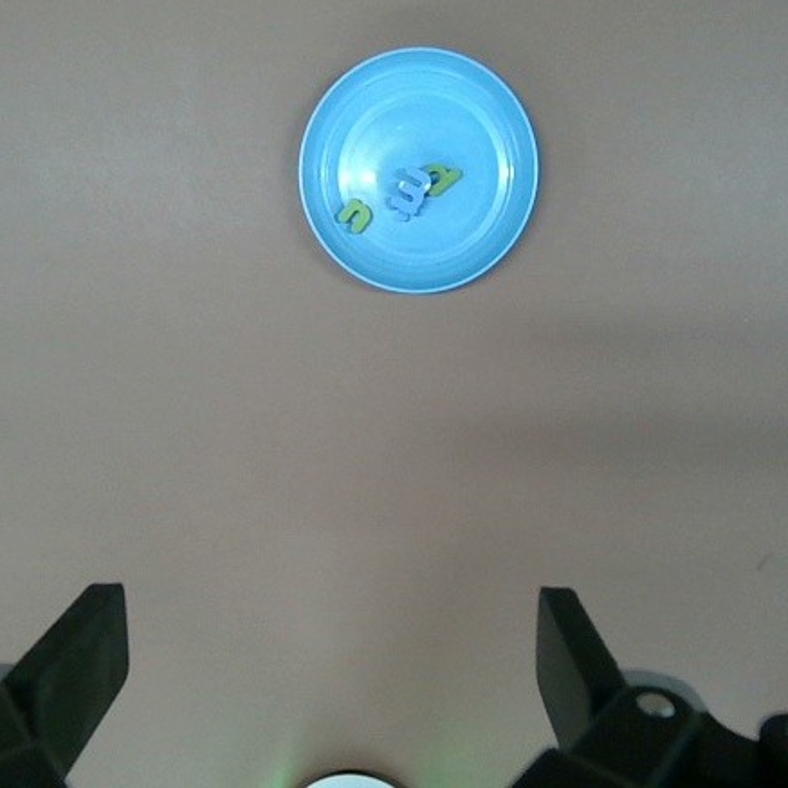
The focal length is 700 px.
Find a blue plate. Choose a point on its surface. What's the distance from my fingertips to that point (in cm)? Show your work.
Where the fingertips would meet: pixel (331, 627), depth ≈ 16.4 cm
Blue plate: pixel (464, 247), depth ≈ 60.9 cm
Ahead = object depth − fingertip depth = 60.9 − 16.4 = 44.5 cm
Right of the fingertips ≈ 8.8 cm
Down from the fingertips ≈ -16.2 cm
Distance = √(ahead² + right² + down²) = √(44.5² + 8.8² + (-16.2)²) = 48.2 cm
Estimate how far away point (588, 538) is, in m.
0.66
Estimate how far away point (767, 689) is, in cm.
68.2
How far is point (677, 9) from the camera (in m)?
0.57
